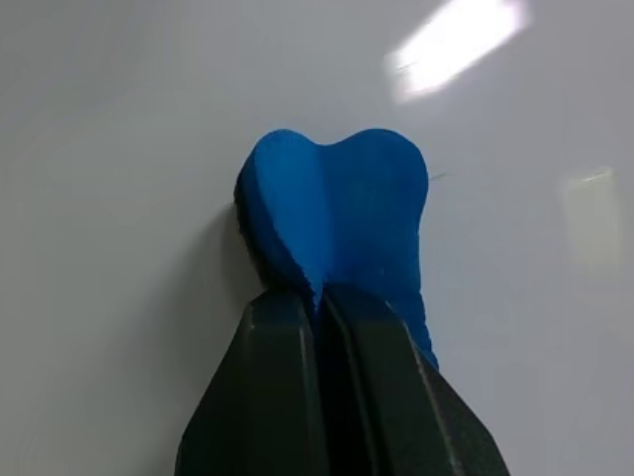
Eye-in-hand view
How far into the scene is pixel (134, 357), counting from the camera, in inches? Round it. 4
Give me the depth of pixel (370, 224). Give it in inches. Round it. 4
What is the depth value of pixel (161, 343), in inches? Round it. 4
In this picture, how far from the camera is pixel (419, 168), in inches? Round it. 5
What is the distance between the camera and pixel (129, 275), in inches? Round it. 4
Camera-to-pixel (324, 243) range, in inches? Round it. 4
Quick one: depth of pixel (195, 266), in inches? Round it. 4
